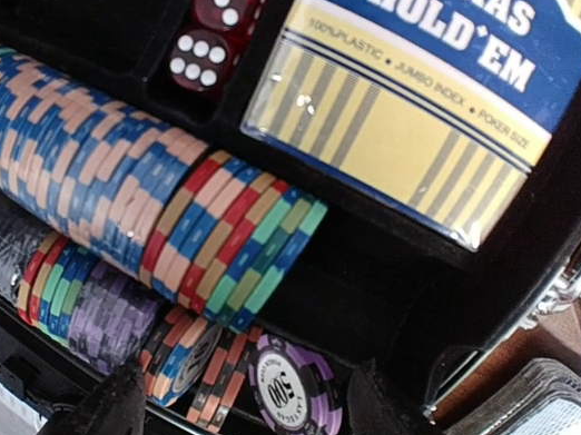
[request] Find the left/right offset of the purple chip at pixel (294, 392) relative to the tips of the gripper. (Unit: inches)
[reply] Just about 0.6 inches right.
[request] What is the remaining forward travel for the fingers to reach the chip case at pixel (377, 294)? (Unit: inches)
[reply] Roughly 0.9 inches ahead of the tips.
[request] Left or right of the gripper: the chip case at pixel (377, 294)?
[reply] For the chip case at pixel (377, 294), it's right.
